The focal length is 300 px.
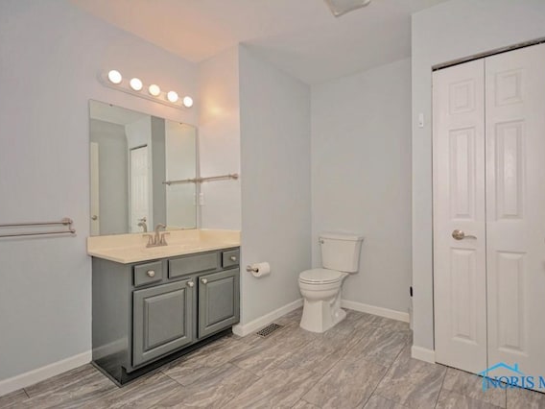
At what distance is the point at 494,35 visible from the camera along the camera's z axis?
1.80 metres

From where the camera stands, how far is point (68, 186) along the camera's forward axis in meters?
2.05

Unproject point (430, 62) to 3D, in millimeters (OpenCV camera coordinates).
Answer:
(1084, -970, 2017)

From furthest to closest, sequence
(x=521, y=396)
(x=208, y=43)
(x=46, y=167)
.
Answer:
(x=208, y=43) → (x=46, y=167) → (x=521, y=396)

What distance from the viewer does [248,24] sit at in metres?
2.26

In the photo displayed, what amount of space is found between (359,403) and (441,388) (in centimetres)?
54

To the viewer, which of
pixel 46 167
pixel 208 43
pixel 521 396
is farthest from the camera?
pixel 208 43

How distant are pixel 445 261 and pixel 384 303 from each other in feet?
3.67

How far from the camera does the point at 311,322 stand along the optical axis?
103 inches

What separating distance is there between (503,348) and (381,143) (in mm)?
1884

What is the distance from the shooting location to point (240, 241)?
2556 mm

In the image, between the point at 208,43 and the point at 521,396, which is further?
the point at 208,43

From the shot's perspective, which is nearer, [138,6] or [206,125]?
[138,6]

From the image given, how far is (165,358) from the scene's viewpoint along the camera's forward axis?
2083 millimetres

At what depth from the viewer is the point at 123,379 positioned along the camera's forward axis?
185 centimetres

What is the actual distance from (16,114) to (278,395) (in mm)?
2310

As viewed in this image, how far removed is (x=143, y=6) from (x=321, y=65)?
5.32ft

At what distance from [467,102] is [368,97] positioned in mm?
1198

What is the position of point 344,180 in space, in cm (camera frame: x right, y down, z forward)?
(78, -25, 316)

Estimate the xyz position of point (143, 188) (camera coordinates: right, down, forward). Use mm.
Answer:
(-1080, -132, 2507)

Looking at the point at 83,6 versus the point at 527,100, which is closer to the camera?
the point at 527,100

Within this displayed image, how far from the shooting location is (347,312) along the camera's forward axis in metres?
3.04

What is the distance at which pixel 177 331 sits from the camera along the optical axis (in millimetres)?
2072
